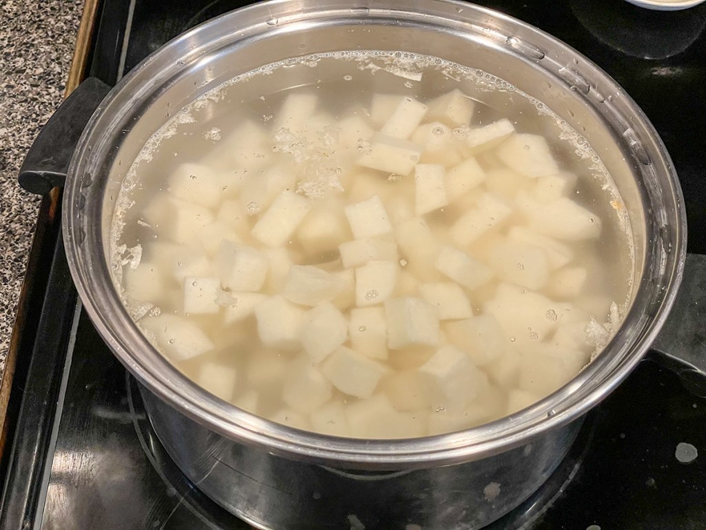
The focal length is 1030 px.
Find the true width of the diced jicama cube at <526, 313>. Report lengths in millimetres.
Something like 26 mm.
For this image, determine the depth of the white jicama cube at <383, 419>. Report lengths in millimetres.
Approximately 456 mm.
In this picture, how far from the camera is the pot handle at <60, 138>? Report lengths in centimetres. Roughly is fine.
It's about 50 cm away.
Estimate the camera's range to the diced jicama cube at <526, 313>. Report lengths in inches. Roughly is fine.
The camera is 19 in from the diced jicama cube at <526, 313>.
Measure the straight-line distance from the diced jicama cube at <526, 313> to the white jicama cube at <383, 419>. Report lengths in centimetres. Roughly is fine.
The distance is about 9 cm.
